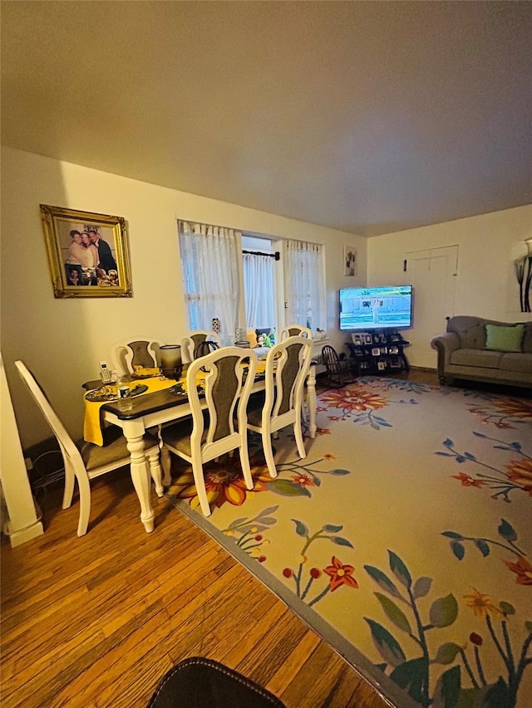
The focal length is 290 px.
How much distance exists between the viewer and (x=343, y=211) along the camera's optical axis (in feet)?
12.8

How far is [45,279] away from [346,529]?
2841 mm

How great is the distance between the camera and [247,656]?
1090mm

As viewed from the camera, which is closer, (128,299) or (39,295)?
(39,295)

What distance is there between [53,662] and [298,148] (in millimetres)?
3183

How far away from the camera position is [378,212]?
13.2ft

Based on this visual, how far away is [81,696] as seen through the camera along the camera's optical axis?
101cm

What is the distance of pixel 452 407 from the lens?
131 inches

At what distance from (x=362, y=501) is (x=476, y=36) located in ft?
8.18

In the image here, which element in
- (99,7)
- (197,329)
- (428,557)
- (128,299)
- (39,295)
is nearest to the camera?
(99,7)

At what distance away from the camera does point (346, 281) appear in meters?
5.27

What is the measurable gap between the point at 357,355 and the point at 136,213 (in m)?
3.78

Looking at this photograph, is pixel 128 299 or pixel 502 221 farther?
pixel 502 221

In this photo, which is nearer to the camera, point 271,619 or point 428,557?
point 271,619

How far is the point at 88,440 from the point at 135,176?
2.35 metres

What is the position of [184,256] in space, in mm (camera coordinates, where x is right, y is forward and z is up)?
(-895, 3180, 1063)

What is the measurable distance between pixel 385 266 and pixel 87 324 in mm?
4988

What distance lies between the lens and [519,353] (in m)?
3.76

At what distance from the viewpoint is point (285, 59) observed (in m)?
1.42

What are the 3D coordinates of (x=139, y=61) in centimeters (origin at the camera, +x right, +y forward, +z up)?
(-61, 140, 141)

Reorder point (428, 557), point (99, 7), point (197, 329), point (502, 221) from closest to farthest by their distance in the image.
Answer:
point (99, 7) < point (428, 557) < point (197, 329) < point (502, 221)

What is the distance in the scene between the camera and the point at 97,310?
8.63 feet

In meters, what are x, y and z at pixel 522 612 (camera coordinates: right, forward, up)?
(1.06, 1.20, -1.07)
